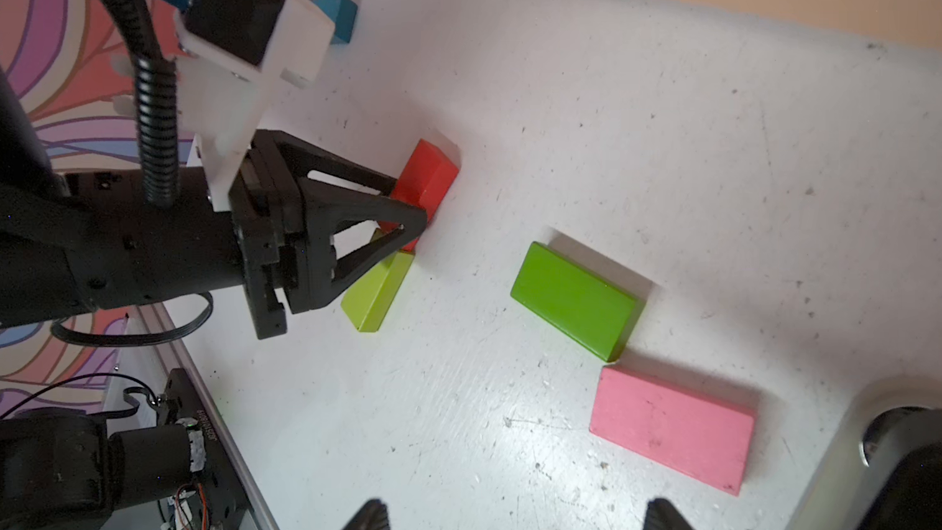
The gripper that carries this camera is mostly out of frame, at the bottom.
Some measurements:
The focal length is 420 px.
### Estimate the camera's range to the pink block located at (x=673, y=427).
I'd say 16.7 cm.

### How far is the pink block located at (x=673, y=427) laterally from where the fingertips are?
Roughly 5.9 cm right.

### distance from fingertips to the green block located at (x=572, y=298)?
approx 11.2 cm

